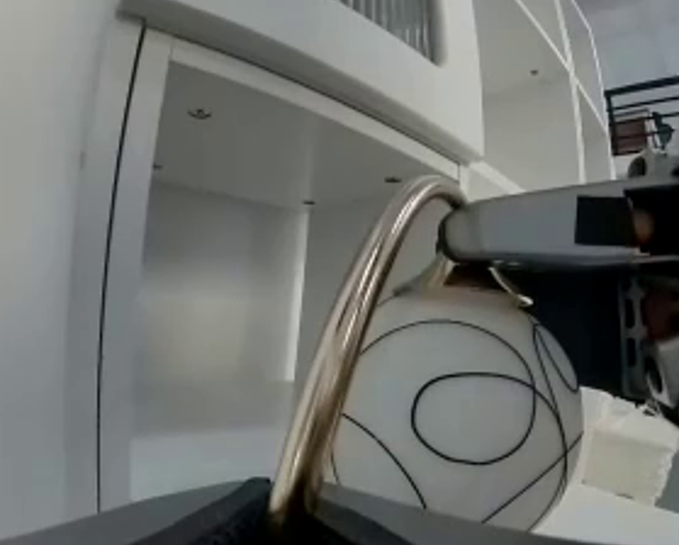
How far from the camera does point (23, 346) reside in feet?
0.394

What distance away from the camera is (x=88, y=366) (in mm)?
132

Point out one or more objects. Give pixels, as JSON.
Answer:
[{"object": "white globe", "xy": [466, 409]}]

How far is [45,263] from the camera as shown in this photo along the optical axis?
0.421 ft

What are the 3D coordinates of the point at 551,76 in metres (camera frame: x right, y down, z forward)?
(0.410, -0.370, 0.636)

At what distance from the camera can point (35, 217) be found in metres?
0.126

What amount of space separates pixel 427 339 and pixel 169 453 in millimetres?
187

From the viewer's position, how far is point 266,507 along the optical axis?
8.7 centimetres

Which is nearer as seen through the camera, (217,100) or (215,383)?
(217,100)

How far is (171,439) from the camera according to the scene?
0.239 meters

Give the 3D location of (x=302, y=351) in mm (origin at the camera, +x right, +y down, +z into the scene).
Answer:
(-47, 105, 478)

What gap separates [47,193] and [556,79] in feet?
2.651

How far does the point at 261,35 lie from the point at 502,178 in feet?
0.975

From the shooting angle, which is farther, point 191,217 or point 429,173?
point 191,217

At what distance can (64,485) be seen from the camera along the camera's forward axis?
121 millimetres

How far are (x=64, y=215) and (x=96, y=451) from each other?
110 millimetres

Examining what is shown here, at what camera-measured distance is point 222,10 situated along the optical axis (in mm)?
163

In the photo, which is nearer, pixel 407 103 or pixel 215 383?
pixel 407 103
